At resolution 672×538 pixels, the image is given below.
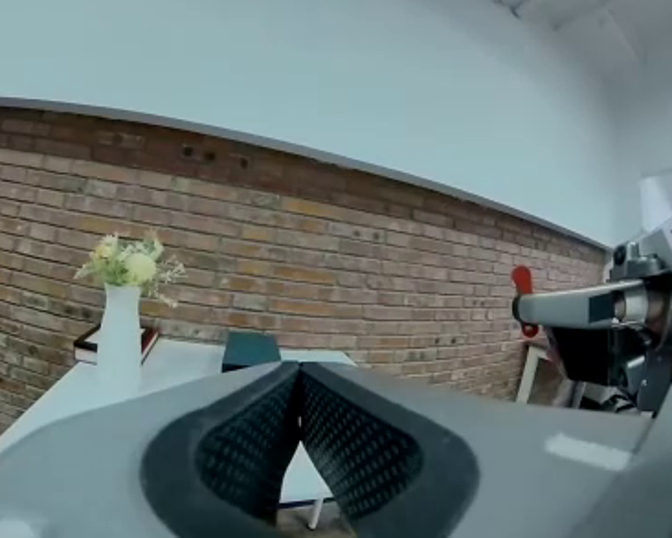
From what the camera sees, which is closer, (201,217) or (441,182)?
(201,217)

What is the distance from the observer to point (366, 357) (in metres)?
1.102

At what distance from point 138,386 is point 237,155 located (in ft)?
2.422

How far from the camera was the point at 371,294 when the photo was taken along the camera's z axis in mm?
1083

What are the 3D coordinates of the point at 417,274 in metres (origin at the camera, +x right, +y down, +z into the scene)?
(0.342, 0.026, 1.165)

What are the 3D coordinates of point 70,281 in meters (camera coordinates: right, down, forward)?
(-0.840, 0.070, 0.655)

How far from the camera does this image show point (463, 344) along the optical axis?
1321 millimetres

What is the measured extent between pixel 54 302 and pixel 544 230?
7.947 ft

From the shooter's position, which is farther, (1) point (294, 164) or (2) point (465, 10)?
(2) point (465, 10)

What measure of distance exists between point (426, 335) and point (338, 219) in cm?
64.8

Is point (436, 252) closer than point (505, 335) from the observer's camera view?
Yes

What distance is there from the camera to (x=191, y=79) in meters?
0.622

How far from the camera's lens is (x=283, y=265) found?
935mm

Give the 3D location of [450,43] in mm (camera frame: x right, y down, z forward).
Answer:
(564, -996, 995)

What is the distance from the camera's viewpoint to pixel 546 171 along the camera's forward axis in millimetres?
1324

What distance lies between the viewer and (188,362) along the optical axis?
69.9 cm

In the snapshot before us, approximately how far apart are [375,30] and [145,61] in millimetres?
837

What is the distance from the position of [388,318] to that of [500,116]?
1.080 m

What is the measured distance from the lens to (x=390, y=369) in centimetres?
115.6

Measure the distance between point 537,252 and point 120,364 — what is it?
1985mm

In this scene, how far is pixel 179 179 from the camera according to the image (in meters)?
0.766
